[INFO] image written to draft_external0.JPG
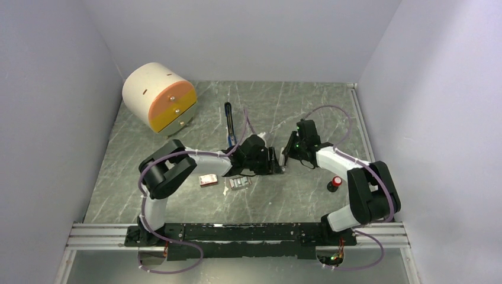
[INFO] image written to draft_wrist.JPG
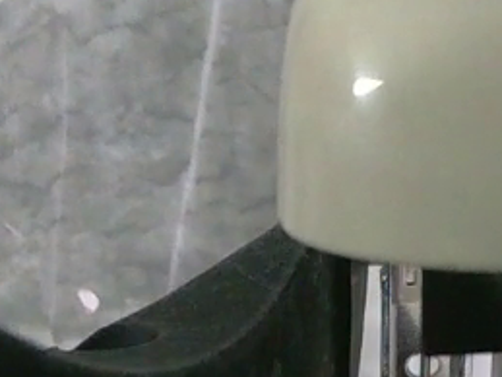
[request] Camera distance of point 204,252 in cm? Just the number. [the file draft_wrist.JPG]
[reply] 22.8
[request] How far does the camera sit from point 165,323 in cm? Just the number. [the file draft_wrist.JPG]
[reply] 8.5
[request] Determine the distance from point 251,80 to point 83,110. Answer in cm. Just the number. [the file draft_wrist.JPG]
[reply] 5.4
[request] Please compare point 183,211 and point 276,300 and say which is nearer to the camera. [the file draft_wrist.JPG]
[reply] point 276,300
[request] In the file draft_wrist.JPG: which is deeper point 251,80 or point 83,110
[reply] point 83,110
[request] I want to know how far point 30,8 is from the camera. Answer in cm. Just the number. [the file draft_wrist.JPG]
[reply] 23.1
